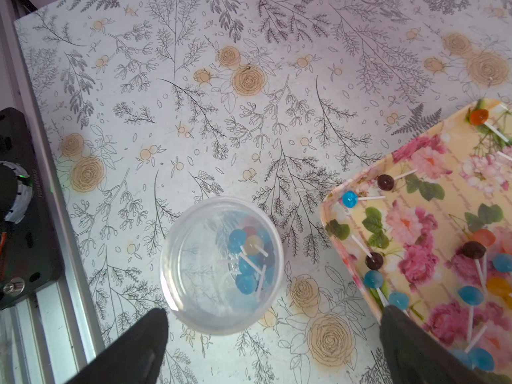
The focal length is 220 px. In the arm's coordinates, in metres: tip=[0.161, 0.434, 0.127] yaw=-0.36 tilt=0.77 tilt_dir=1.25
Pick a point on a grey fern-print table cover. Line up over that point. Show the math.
Grey fern-print table cover: pixel (197, 100)
Going straight down, the gripper lands at: (278, 294)
Gap right in the picture ≈ -0.092 m
Gap up in the picture ≈ 0.194 m
Picture right, in the arm's axes = (cos(yaw), sin(yaw)) = (cos(-0.36), sin(-0.36)) = (0.936, -0.352)
Picture up, in the arm's axes = (-sin(yaw), cos(yaw)) = (0.352, 0.936)
Move = gap right × picture right + gap up × picture up = -0.092 × (0.936, -0.352) + 0.194 × (0.352, 0.936) = (-0.018, 0.214) m
New position = tip + move = (0.161, 0.434) + (-0.018, 0.214) = (0.143, 0.648) m
Distance to move = √((-0.018)² + 0.214²) = 0.215 m
Lined up before moving (within 0.02 m)? 0.215 ≥ 0.02, so no
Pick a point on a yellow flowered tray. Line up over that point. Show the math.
Yellow flowered tray: pixel (469, 191)
Going straight down, the gripper lands at: (278, 294)
Gap right in the picture ≈ 0.181 m
Gap up in the picture ≈ 0.087 m
Picture right, in the arm's axes = (cos(yaw), sin(yaw)) = (cos(-0.36), sin(-0.36)) = (0.936, -0.352)
Picture up, in the arm's axes = (-sin(yaw), cos(yaw)) = (0.352, 0.936)
Move = gap right × picture right + gap up × picture up = 0.181 × (0.936, -0.352) + 0.087 × (0.352, 0.936) = (0.200, 0.018) m
New position = tip + move = (0.161, 0.434) + (0.200, 0.018) = (0.361, 0.452) m
Distance to move = √(0.200² + 0.018²) = 0.201 m
Lined up before moving (within 0.02 m)? 0.201 ≥ 0.02, so no
